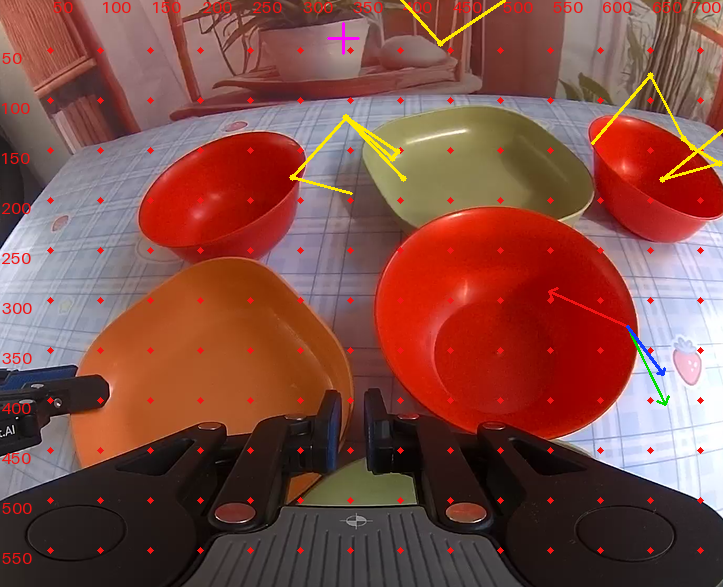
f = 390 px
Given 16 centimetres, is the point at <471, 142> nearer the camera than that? No
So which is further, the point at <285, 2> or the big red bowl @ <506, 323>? The point at <285, 2>
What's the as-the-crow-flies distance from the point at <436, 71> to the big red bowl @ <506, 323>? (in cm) About 41.9 centimetres
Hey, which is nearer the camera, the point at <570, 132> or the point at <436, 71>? The point at <570, 132>
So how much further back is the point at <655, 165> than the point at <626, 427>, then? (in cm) About 8.4 centimetres
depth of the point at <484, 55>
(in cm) About 44.9 centimetres
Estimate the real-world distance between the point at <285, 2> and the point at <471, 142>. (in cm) About 32.1 centimetres
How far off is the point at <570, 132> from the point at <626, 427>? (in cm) About 28.0 centimetres
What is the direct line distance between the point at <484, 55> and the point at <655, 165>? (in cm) About 30.6 centimetres
